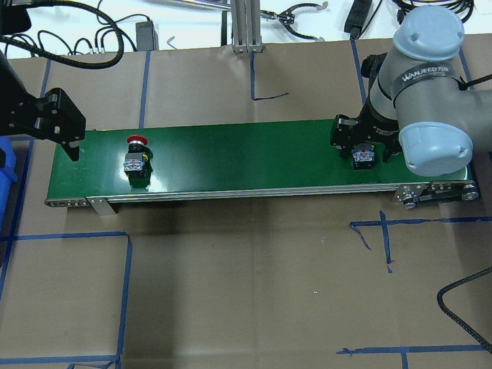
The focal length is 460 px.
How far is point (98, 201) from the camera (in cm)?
87.0
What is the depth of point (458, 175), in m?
0.829
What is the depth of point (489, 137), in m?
0.528
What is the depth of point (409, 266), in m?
0.834
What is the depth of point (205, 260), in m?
0.863
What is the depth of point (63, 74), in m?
1.085
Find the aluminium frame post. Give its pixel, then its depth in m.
(246, 14), 0.972 m
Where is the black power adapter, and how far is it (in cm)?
(358, 12), 120.9 cm
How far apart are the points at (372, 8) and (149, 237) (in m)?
0.867
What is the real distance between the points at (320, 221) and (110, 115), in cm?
52.7
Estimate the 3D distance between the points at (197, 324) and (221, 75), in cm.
57.5
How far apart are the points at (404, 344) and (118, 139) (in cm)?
65.6
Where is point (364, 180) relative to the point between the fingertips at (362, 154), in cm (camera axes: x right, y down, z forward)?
0.0, 4.9, -1.3
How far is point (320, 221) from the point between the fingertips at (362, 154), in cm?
14.7
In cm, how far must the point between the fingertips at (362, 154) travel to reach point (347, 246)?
17.3
